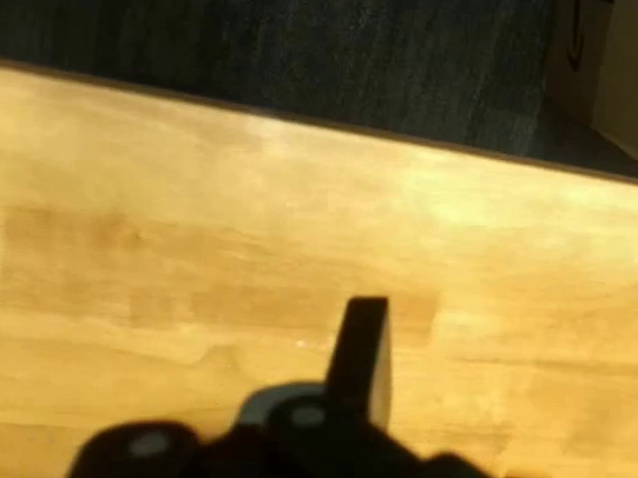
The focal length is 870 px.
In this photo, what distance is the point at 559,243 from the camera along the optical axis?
0.595 metres

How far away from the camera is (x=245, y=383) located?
0.614 m

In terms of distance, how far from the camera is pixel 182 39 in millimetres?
1276

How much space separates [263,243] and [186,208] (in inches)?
2.05

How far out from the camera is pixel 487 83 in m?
1.329

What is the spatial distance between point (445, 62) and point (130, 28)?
17.64 inches

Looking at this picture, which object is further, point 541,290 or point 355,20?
point 355,20

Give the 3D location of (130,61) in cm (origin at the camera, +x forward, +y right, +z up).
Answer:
(128.5, -25.7, 24.7)

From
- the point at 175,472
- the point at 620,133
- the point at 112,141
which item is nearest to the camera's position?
the point at 175,472

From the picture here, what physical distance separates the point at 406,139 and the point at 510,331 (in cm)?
16.4

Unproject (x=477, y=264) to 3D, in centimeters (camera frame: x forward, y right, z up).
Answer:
(59.6, 11.0, -1.8)

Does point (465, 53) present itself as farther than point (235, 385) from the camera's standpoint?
Yes

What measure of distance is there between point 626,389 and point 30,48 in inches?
37.70

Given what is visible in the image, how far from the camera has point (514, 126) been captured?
135.7 cm

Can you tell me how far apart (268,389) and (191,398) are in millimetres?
52

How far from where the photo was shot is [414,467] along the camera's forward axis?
94mm

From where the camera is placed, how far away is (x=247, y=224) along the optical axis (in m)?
0.571

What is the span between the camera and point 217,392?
614 mm

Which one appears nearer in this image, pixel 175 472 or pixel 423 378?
pixel 175 472

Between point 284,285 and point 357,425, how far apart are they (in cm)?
47.6

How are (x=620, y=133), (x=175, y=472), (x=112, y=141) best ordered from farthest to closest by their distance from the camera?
(x=620, y=133)
(x=112, y=141)
(x=175, y=472)

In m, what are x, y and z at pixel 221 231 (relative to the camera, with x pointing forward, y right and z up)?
(0.571, -0.060, 0.005)

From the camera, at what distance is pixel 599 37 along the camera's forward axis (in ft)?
3.932
